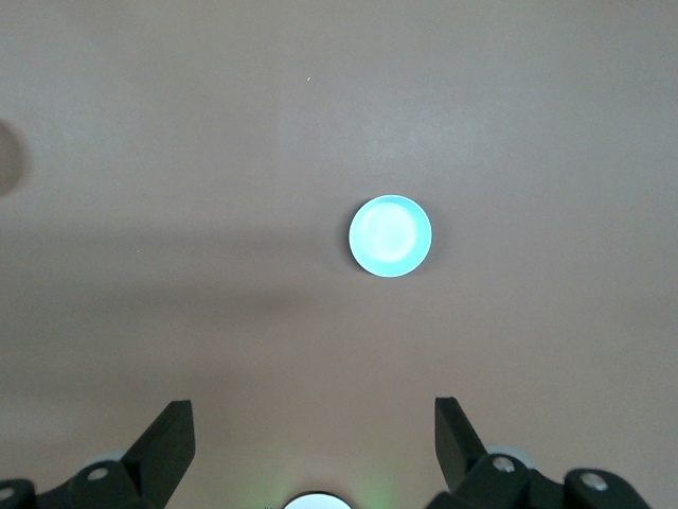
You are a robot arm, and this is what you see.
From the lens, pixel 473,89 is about 0.598 m away.
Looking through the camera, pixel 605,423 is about 0.709 m away.
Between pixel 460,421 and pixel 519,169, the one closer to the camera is pixel 460,421.
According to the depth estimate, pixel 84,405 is 0.702 m from the camera.
